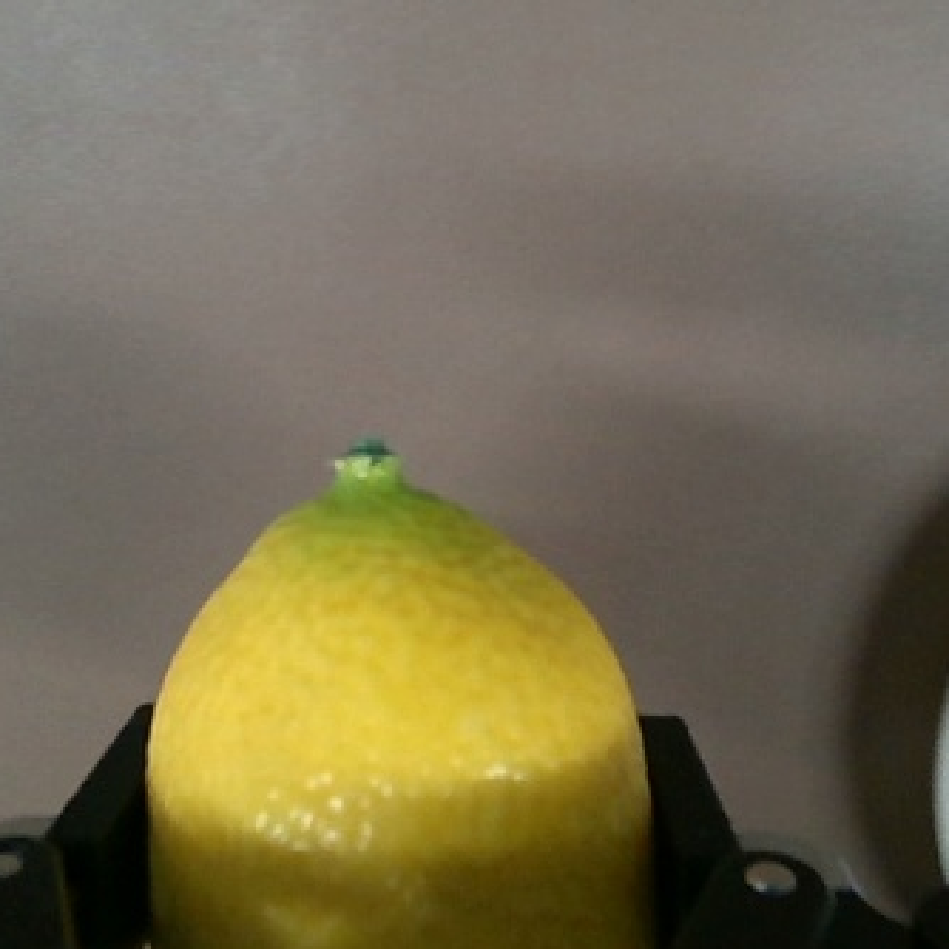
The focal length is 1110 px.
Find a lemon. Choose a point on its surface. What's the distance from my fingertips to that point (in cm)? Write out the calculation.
Where the fingertips would meet: pixel (411, 792), depth ≈ 16.4 cm
Lemon: pixel (399, 782), depth ≈ 12.0 cm
Forward = object depth - fingertip depth = 12.0 - 16.4 = -4.4 cm
Right of the fingertips ≈ 0.1 cm
Down from the fingertips ≈ -1.8 cm
Total distance = √(forward² + right² + down²) = √((-4.4)² + 0.1² + (-1.8)²) = 4.8 cm
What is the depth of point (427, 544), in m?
0.143
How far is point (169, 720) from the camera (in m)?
0.135
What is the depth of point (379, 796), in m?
0.119
